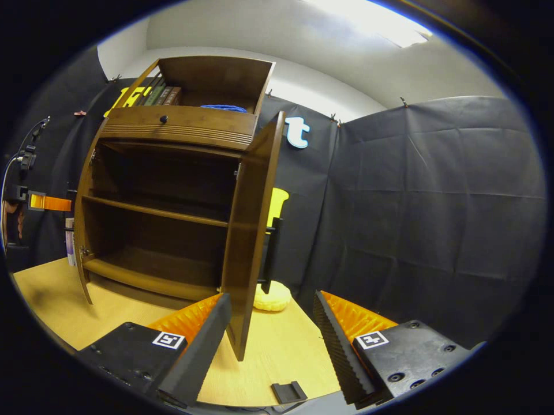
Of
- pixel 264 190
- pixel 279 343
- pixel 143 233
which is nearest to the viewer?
pixel 264 190

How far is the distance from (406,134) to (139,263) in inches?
55.20

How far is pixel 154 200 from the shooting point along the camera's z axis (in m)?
0.649

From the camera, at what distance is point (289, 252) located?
1192 mm

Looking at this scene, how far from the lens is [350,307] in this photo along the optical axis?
0.101 metres

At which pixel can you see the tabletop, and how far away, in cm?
(271, 351), 37.6 cm

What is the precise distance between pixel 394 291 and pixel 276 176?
3.189 feet

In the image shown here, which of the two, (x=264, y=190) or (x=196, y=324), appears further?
(x=264, y=190)

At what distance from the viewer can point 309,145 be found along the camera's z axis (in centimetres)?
119.8

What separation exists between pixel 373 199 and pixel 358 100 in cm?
137.1

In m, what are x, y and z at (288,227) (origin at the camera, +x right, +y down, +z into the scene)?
(0.073, 0.149, 1.177)

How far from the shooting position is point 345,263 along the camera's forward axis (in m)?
0.940

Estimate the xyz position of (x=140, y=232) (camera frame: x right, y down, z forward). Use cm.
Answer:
(-61.3, 12.4, 66.1)

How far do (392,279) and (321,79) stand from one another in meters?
1.908

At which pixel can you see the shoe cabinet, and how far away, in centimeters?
[173, 127], 43.3 centimeters

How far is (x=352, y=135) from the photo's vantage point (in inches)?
43.23

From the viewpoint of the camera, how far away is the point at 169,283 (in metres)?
0.514

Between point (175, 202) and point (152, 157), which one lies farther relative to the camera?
point (175, 202)

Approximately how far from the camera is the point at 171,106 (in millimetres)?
430
